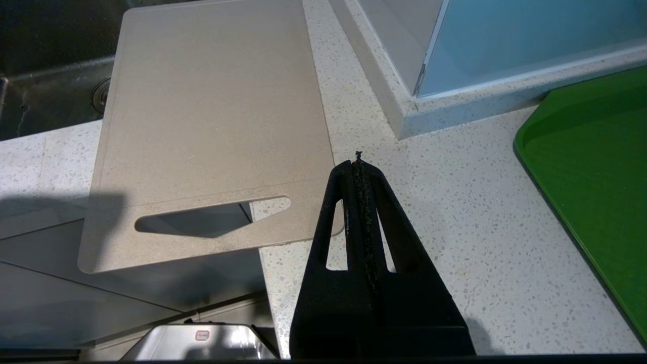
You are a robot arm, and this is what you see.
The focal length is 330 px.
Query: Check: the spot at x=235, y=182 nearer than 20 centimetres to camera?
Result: nope
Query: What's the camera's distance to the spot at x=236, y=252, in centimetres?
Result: 31.0 centimetres
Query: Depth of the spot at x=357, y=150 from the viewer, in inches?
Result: 14.2 inches
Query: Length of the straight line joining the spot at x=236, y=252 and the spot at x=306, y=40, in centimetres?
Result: 29.5 centimetres
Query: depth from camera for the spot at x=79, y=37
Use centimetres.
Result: 65.5 centimetres
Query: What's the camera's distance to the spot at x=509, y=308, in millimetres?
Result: 280 millimetres
